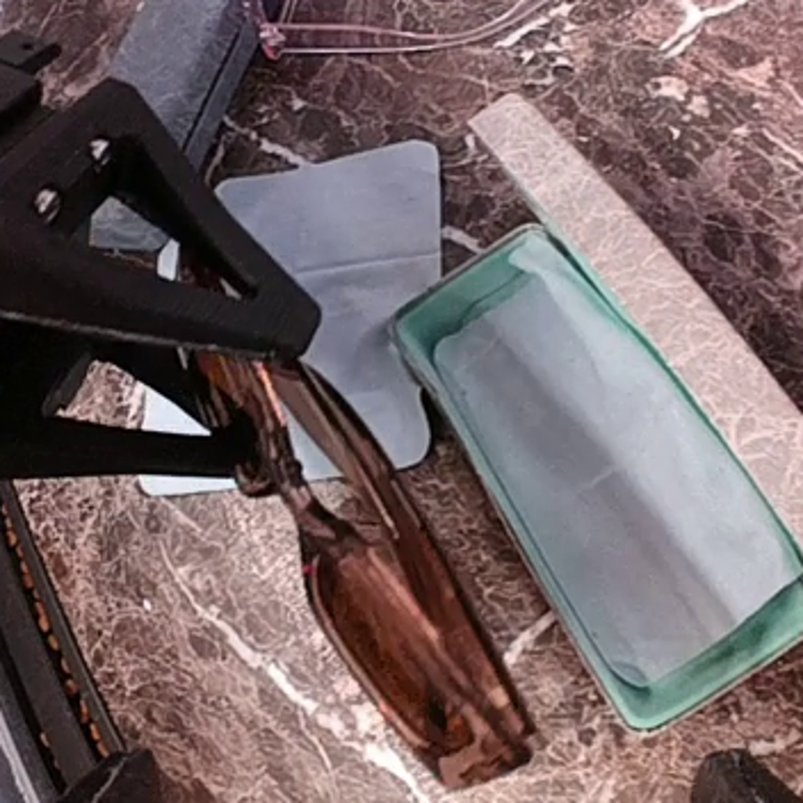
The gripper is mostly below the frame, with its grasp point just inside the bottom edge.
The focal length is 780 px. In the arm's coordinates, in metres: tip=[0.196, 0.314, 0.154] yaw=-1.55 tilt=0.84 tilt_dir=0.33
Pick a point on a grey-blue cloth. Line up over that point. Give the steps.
Grey-blue cloth: at (350, 224)
Going straight down, the gripper lands at: (531, 748)
Offset right in the picture ≈ -0.081 m
Offset up in the picture ≈ 0.190 m
Picture right, in the arm's axes = (cos(yaw), sin(yaw)) = (cos(-1.55), sin(-1.55)) = (0.021, -1.000)
Picture up, in the arm's axes = (-sin(yaw), cos(yaw)) = (1.000, 0.021)
Move = offset right * picture right + offset up * picture up = -0.081 * (0.021, -1.000) + 0.190 * (1.000, 0.021) = (0.188, 0.085) m
New position = tip + move = (0.196, 0.314) + (0.188, 0.085) = (0.384, 0.399) m
Distance to move = sqrt(0.188^2 + 0.085^2) = 0.206 m
Lined up before the move (within 0.02 m)? 0.206 >= 0.02, so no
